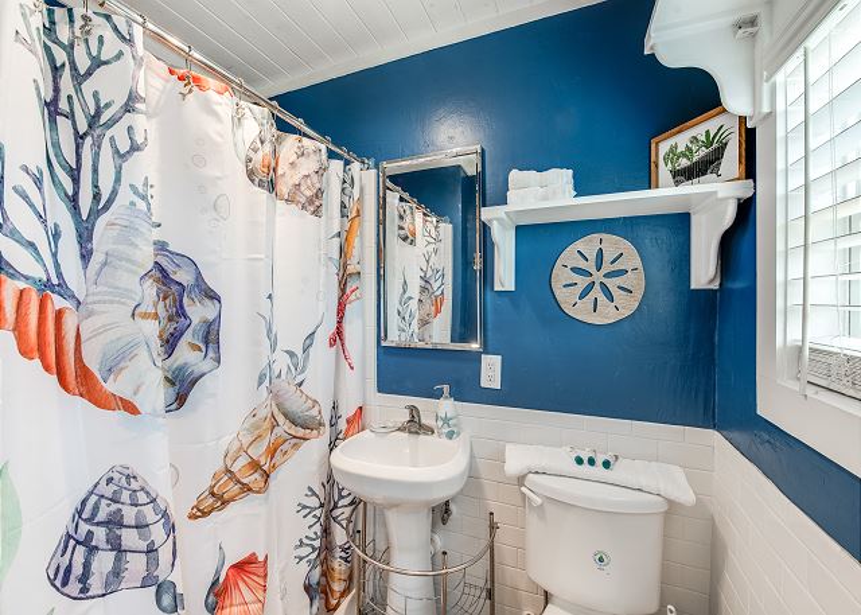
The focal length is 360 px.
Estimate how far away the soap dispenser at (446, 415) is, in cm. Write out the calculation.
Endpoints: (446, 384), (448, 439)
Actual size ≈ 21.1 cm
Size in pixels = √((448 − 446)² + (439 − 384)²) = 55 px
Distance from the camera = focal length × actual size / size in pixels = 360 × 21.1 / 55 = 138.1 cm
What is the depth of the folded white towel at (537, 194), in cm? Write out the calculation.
Endpoints: (507, 197), (574, 191)
Actual size ≈ 22.1 cm
Size in pixels = √((574 − 507)² + (197 − 191)²) = 67 px
Distance from the camera = focal length × actual size / size in pixels = 360 × 22.1 / 67 = 118.7 cm
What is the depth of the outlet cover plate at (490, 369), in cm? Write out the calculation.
Endpoints: (491, 354), (490, 389)
Actual size ≈ 13.3 cm
Size in pixels = √((491 − 490)² + (389 − 354)²) = 35 px
Distance from the camera = focal length × actual size / size in pixels = 360 × 13.3 / 35 = 136.8 cm
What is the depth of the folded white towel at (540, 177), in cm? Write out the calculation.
Endpoints: (507, 179), (573, 178)
Actual size ≈ 21.7 cm
Size in pixels = √((573 − 507)² + (179 − 178)²) = 66 px
Distance from the camera = focal length × actual size / size in pixels = 360 × 21.7 / 66 = 118.4 cm
